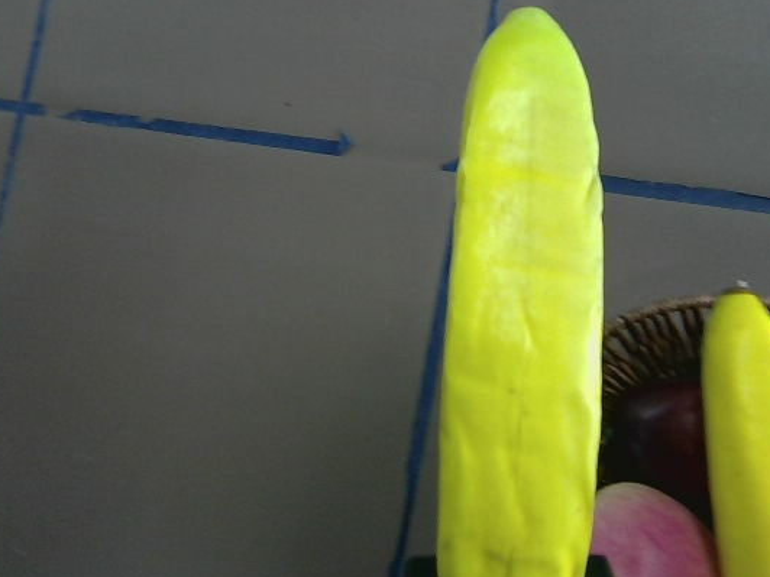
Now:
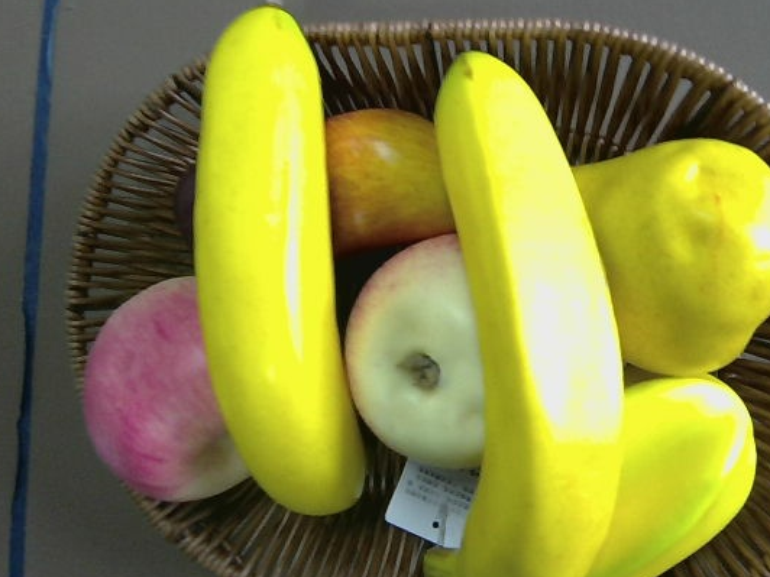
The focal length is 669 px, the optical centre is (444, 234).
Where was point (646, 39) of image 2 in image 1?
out of view
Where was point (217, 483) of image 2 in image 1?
out of view
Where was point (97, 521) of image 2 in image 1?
out of view
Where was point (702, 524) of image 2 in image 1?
out of view
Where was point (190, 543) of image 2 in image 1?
out of view
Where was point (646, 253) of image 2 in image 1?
out of view
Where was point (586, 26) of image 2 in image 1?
out of view
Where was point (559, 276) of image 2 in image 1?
out of view
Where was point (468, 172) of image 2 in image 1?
out of view
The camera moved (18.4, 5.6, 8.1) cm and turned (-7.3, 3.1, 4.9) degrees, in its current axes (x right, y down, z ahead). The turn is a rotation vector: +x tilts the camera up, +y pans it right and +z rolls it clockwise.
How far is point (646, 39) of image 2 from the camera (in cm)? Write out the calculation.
In image 1: out of view, so can't triangulate
Estimated depth: about 22.7 cm
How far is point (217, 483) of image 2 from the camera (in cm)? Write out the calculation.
In image 1: out of view, so can't triangulate
Estimated depth: about 25.2 cm
